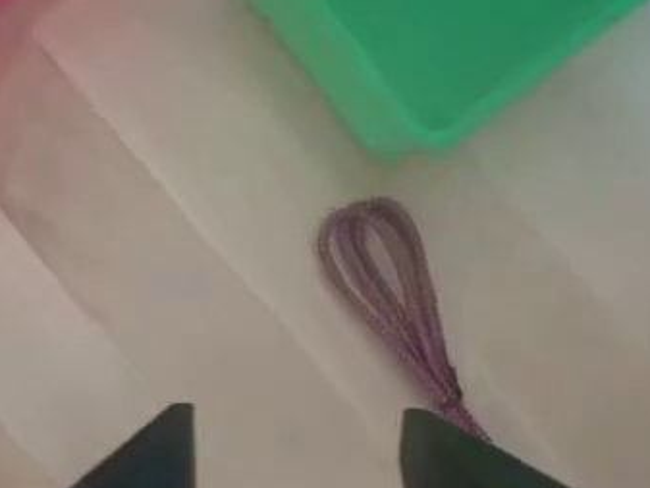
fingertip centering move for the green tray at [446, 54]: 6.1 cm to the right; 7.2 cm up
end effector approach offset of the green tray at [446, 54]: 14.5 cm
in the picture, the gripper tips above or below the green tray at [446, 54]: below
